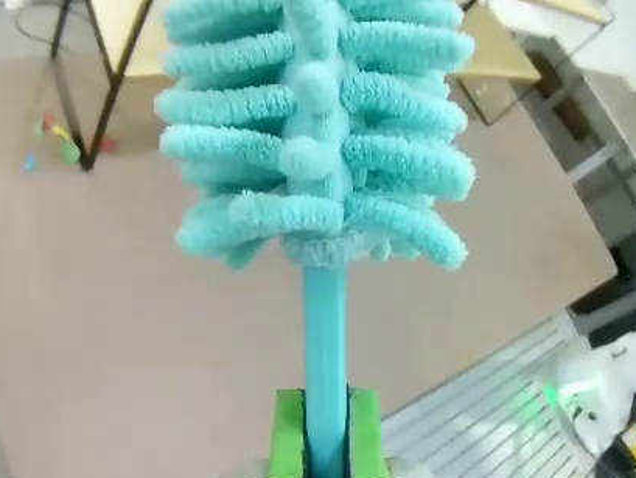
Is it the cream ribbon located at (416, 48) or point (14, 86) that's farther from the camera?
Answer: Not in view.
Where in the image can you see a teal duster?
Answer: (316, 87)
